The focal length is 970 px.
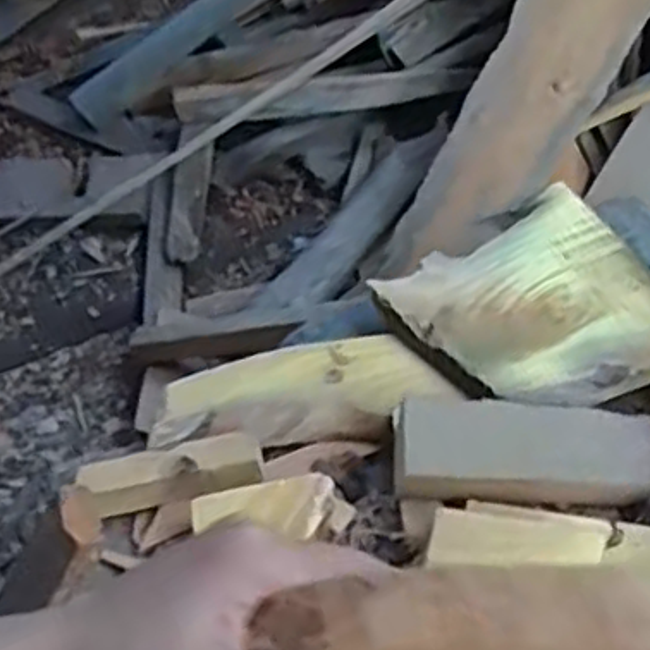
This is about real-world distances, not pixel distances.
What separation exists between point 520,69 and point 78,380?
85.2cm

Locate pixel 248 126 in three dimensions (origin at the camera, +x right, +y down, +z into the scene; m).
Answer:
(-0.129, -0.341, 1.680)

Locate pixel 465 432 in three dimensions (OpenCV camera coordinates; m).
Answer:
(0.108, 0.083, 0.743)

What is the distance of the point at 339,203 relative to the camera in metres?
1.68

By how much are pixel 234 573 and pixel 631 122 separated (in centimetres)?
122.4

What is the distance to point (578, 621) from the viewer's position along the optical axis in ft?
1.07

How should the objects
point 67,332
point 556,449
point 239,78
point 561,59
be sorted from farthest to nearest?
1. point 239,78
2. point 67,332
3. point 561,59
4. point 556,449

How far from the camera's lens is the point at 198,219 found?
1.69 meters

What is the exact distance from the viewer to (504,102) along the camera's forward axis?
1464 mm

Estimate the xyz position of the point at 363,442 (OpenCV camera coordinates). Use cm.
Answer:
(3.3, 9.7, 80.6)

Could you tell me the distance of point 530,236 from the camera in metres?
0.91

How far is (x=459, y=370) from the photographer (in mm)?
800

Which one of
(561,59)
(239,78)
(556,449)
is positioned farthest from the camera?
(239,78)

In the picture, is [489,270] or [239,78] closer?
[489,270]

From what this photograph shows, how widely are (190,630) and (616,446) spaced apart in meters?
0.49

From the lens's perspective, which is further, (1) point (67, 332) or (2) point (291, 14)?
(2) point (291, 14)

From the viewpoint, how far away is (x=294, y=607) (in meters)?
0.35

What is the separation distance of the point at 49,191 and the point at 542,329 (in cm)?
118.1

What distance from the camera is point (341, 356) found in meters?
0.84

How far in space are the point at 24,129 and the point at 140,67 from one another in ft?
0.79

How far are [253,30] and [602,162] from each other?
780 millimetres

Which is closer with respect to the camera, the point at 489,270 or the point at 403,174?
the point at 489,270

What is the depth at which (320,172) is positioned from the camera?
1.73 metres
